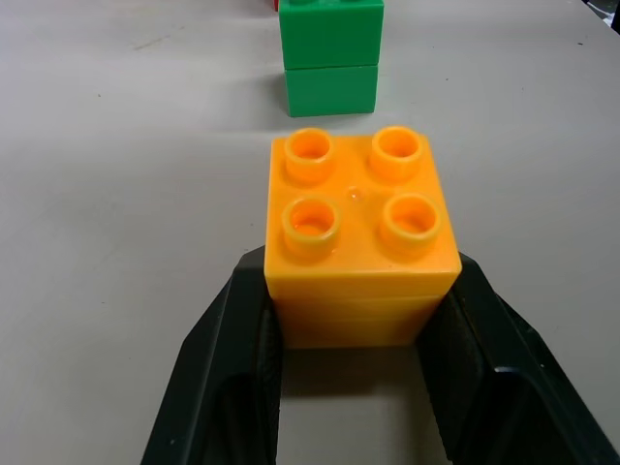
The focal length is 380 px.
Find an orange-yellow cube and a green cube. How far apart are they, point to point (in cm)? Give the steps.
Orange-yellow cube: pixel (360, 249), depth: about 6.5 cm
Green cube: pixel (325, 33), depth: about 11.8 cm
Offset across the image: about 6.5 cm
Depth offset = 11.8 - 6.5 = 5.3 cm
Total distance = sqrt(offset across the image^2 + depth offset^2) = sqrt(6.5^2 + 5.3^2) = 8.4 cm
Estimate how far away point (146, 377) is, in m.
0.085
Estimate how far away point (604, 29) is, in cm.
17.2
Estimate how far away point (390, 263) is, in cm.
6.3
